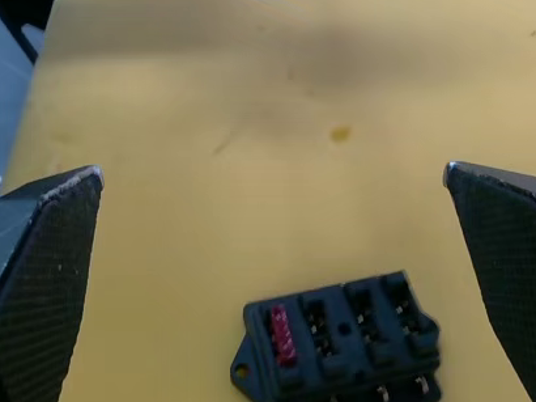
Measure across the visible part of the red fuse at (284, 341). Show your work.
Real size ≈ 2.1 cm
Edges: (278, 305), (288, 365)
Size in pixels = √((288 - 278)² + (365 - 305)²) = 61 px
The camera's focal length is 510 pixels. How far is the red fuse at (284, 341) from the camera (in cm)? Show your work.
Distance from the camera = focal length × real size / size in pixels = 510 × 2.1 / 61 = 17.6 cm
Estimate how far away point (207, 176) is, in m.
0.258
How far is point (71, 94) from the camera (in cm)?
30.3
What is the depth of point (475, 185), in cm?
9.4
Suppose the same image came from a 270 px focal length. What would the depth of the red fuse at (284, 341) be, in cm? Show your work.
Distance from the camera = focal length × real size / size in pixels = 270 × 2.1 / 61 = 9.3 cm
